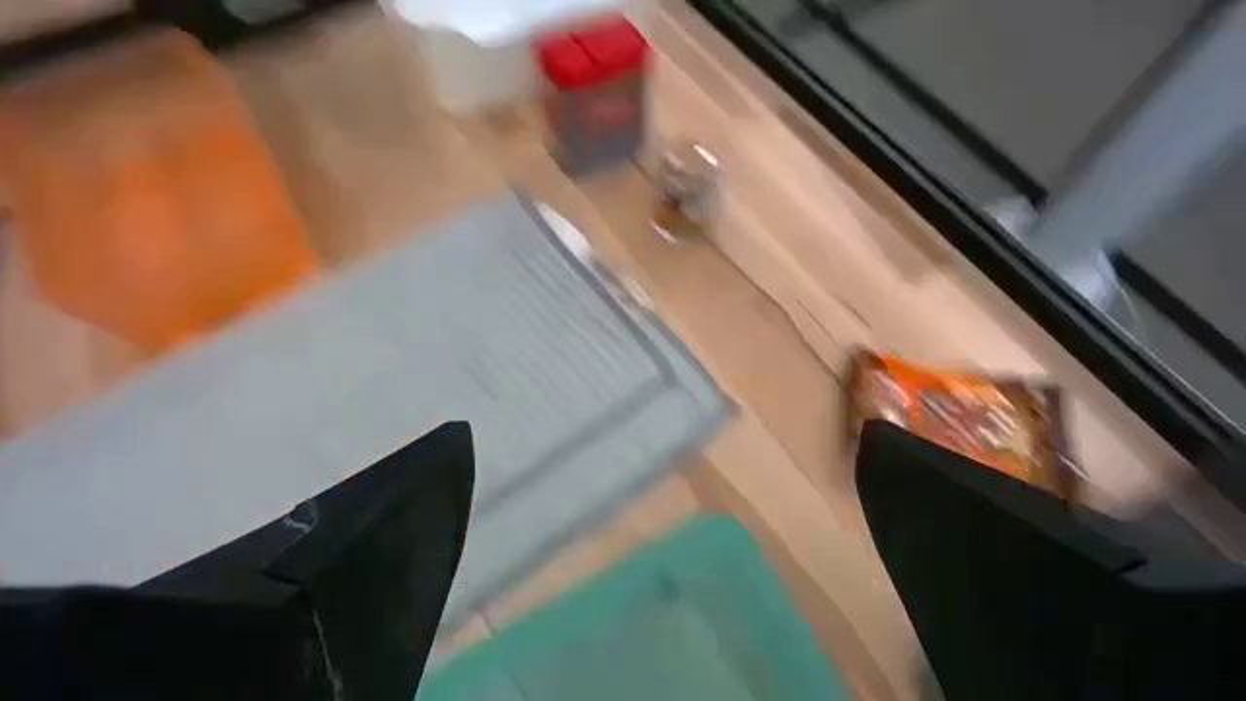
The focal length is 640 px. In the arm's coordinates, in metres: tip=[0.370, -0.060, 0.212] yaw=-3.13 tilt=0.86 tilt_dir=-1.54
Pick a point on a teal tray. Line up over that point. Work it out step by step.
Teal tray: at (682, 626)
Spot straight below the gripper: (651, 605)
Error right in the image ≈ 0.015 m
Error up in the image ≈ -0.009 m
Image right, in the arm's axes = (cos(yaw), sin(yaw)) = (cos(-3.13), sin(-3.13)) = (-1.000, -0.012)
Image up, in the arm's axes = (-sin(yaw), cos(yaw)) = (0.012, -1.000)
Move = error right * image right + error up * image up = 0.015 * (-1.000, -0.012) + (-0.009) * (0.012, -1.000) = (-0.015, 0.009) m
Goal = tip + move = (0.370, -0.060) + (-0.015, 0.009) = (0.355, -0.051) m
Distance to move = sqrt((-0.015)^2 + 0.009^2) = 0.017 m
Lined up to begin with (within 0.02 m)? 0.017 < 0.02, so yes
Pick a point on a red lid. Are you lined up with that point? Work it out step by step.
Red lid: at (586, 55)
Spot straight below the gripper: (651, 605)
Error right in the image ≈ -0.036 m
Error up in the image ≈ 0.298 m
Image right, in the arm's axes = (cos(yaw), sin(yaw)) = (cos(-3.13), sin(-3.13)) = (-1.000, -0.012)
Image up, in the arm's axes = (-sin(yaw), cos(yaw)) = (0.012, -1.000)
Move = error right * image right + error up * image up = -0.036 * (-1.000, -0.012) + 0.298 * (0.012, -1.000) = (0.040, -0.298) m
Goal = tip + move = (0.370, -0.060) + (0.040, -0.298) = (0.410, -0.358) m
Distance to move = sqrt(0.040^2 + (-0.298)^2) = 0.301 m
Lined up (within 0.02 m)? 0.301 >= 0.02, so no
